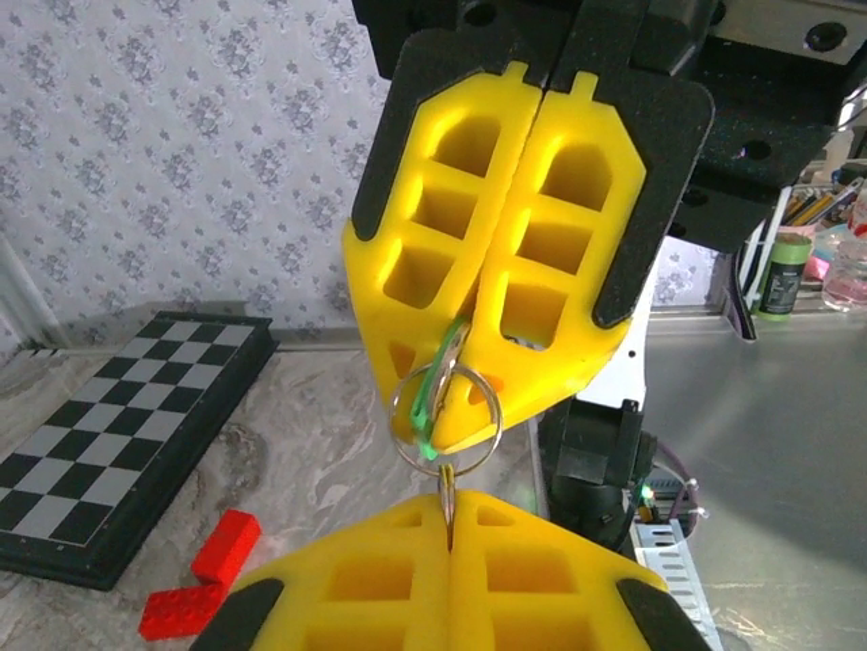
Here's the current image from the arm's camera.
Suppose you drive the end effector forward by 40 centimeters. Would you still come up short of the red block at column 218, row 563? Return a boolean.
false
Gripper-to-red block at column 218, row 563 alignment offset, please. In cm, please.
left by 19.4 / down by 30.7
